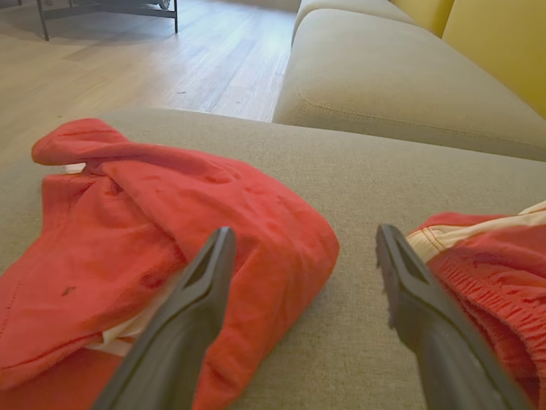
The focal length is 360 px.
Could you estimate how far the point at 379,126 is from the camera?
61.8 cm

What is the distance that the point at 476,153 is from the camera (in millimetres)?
437

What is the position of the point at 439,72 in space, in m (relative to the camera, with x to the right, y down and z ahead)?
(0.388, -0.308, 0.800)

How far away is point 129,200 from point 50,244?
0.054 metres

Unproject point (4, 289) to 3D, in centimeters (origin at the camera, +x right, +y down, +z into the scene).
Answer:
(-12.9, 4.1, 18.1)

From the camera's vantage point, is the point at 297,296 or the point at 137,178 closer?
the point at 297,296

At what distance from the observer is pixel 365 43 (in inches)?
37.57

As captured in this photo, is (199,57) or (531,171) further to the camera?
(199,57)

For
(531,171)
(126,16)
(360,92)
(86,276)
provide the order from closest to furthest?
1. (86,276)
2. (531,171)
3. (360,92)
4. (126,16)

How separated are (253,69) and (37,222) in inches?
67.98

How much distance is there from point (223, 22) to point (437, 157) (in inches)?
103.20

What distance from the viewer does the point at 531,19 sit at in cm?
86.8

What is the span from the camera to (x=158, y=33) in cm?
215.1

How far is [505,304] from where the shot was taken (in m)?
0.172

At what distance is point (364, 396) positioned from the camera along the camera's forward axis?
0.179 m

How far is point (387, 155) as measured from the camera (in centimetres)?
39.6

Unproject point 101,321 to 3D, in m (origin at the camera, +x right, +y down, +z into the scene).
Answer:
(-0.073, 0.050, 0.159)

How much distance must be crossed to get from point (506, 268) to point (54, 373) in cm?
23.5

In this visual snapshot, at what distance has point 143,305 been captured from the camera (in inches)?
6.82

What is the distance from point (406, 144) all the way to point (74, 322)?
1.289 ft

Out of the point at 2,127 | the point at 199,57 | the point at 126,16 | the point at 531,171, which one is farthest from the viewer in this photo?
the point at 126,16

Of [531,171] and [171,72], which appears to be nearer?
[531,171]

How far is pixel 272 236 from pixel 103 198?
12.1 cm
